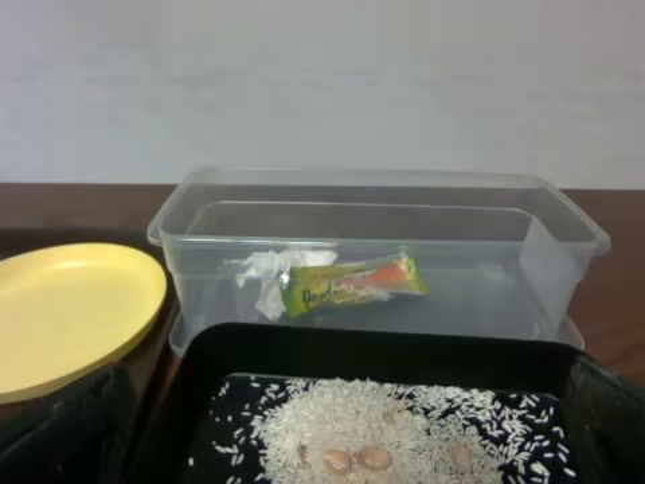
What distance lies between the plate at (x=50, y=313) and the tips of the gripper in millimeters?
365 mm
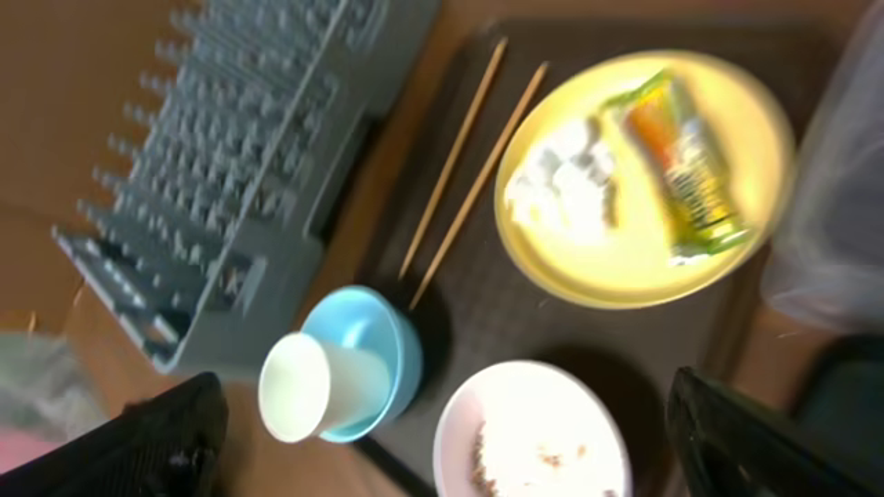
What distance lies between the light-blue bowl at (x=354, y=319) and the tips of the gripper in millimeters?
309 mm
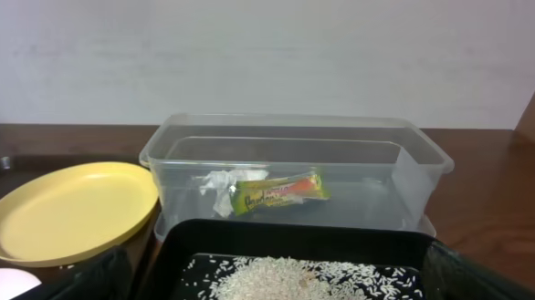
What distance lies between the plate at (x=75, y=212) and the tips of the gripper in millimeters?
363 mm
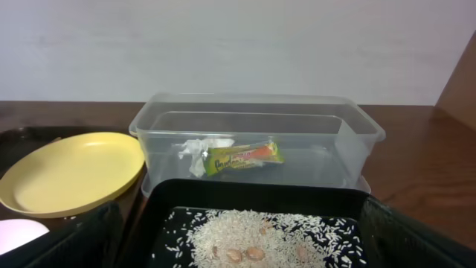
What distance lies between the plate at (x=76, y=173) and the tips of the gripper in millimeters?
363 mm
